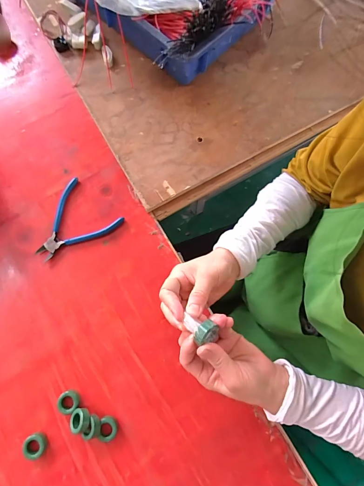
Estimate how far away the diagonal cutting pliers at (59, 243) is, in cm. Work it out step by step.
Opposite edges: (35, 253), (124, 219)
Actual size across the view ≈ 16.5 cm
Size in the image = √((124 − 35)² + (253 − 219)²) = 95 px
Focal length ≈ 270 px
Depth = focal length × actual size ÷ size in the image = 270 × 16.5 ÷ 95 = 46.9 cm
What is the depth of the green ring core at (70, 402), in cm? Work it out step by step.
Opposite edges: (69, 390), (69, 415)
Actual size across the view ≈ 3.7 cm
Size in the image = 415 − 390 = 25 px
Depth = focal length × actual size ÷ size in the image = 270 × 3.7 ÷ 25 = 40.0 cm
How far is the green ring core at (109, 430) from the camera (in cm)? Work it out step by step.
Opposite edges: (108, 415), (108, 442)
Actual size across the view ≈ 3.8 cm
Size in the image = 442 − 415 = 27 px
Depth = focal length × actual size ÷ size in the image = 270 × 3.8 ÷ 27 = 38.0 cm
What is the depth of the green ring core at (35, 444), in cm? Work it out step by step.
Opposite edges: (35, 432), (34, 460)
Actual size across the view ≈ 4.0 cm
Size in the image = √((35 − 34)² + (460 − 432)²) = 28 px
Depth = focal length × actual size ÷ size in the image = 270 × 4.0 ÷ 28 = 38.6 cm
